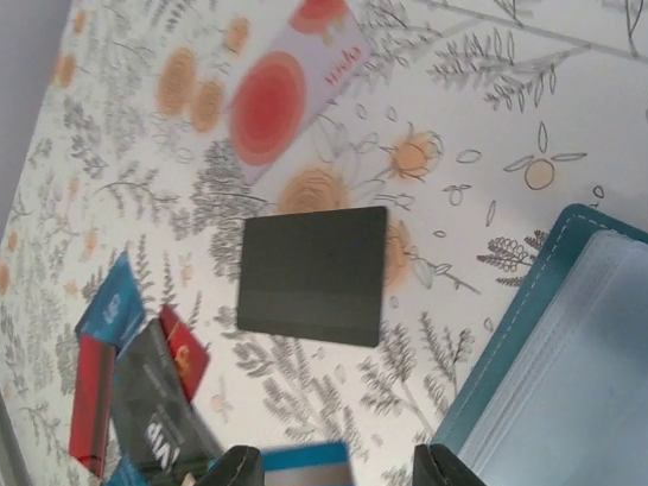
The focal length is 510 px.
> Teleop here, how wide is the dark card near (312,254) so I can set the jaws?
5.2 centimetres
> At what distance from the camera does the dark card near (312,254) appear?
21.5 centimetres
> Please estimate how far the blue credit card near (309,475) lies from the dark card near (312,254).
9.1 centimetres
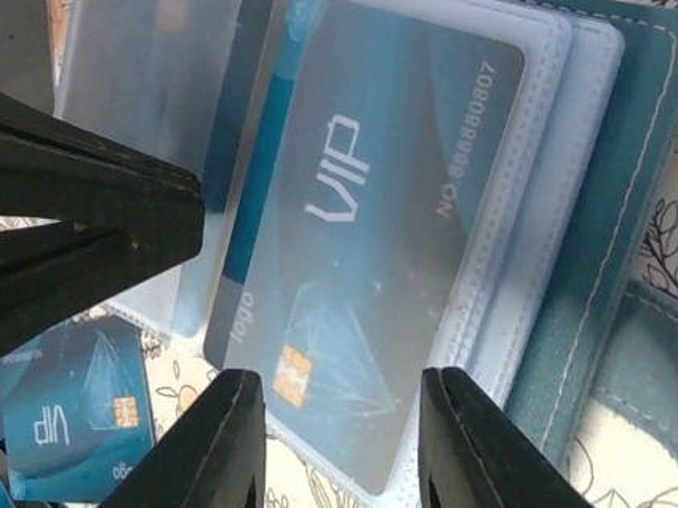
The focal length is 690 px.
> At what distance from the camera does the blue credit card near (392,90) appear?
12.5 centimetres
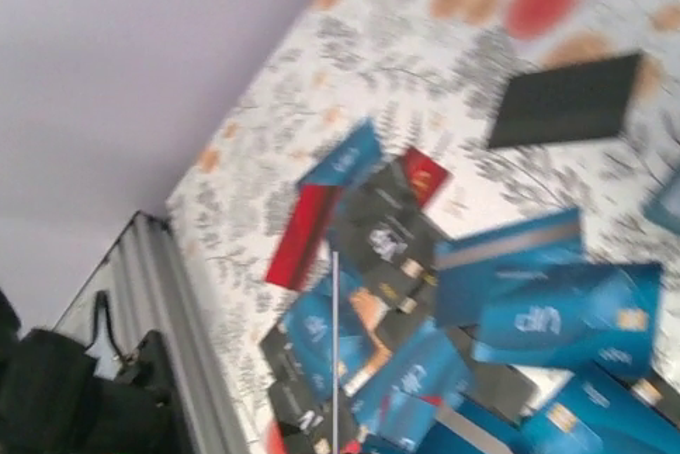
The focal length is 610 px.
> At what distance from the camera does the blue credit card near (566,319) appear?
28.3 centimetres
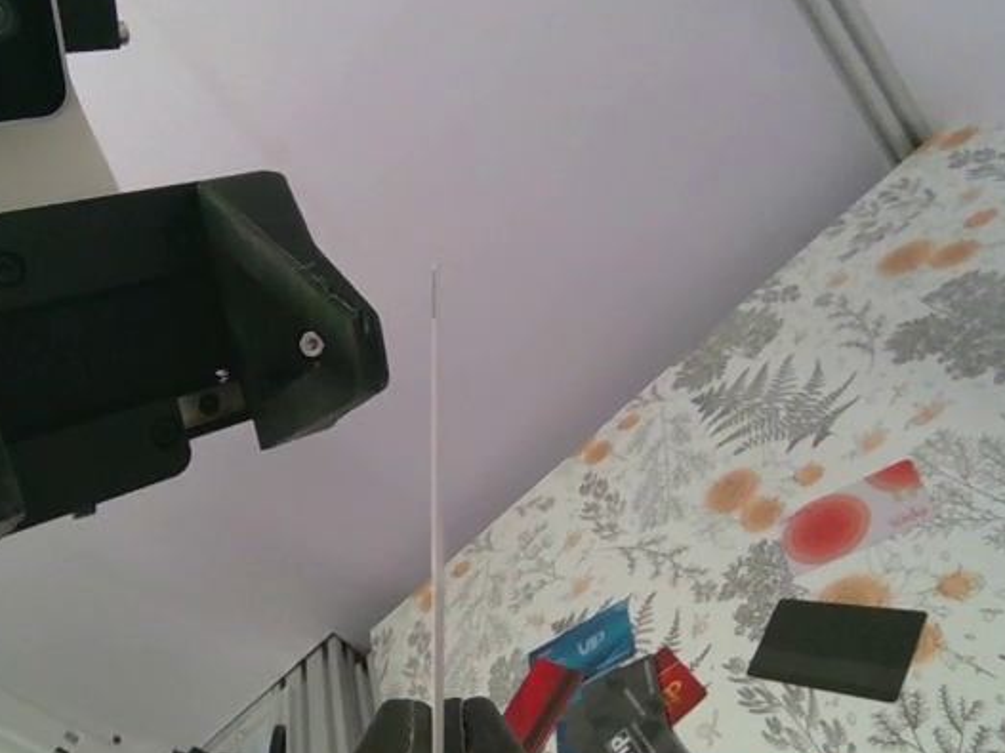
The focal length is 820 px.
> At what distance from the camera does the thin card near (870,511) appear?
47.9 centimetres
